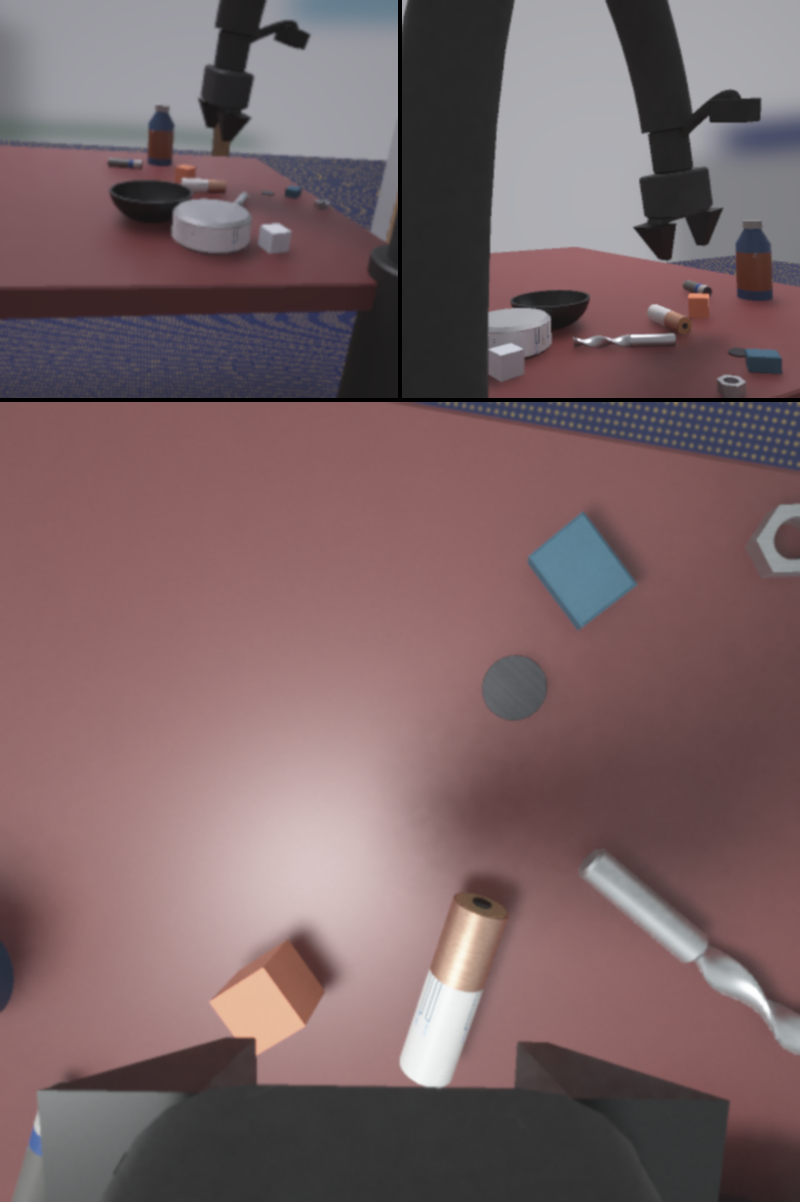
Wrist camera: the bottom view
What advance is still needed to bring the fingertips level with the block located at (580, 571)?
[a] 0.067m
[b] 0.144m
a
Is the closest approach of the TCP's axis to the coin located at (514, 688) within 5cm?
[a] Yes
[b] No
b
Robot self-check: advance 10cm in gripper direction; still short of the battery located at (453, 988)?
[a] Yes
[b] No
b
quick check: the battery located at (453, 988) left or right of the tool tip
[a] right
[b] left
a
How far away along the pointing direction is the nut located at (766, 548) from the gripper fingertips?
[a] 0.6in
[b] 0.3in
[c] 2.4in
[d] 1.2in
c
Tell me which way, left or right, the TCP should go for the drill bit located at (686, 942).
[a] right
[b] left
a
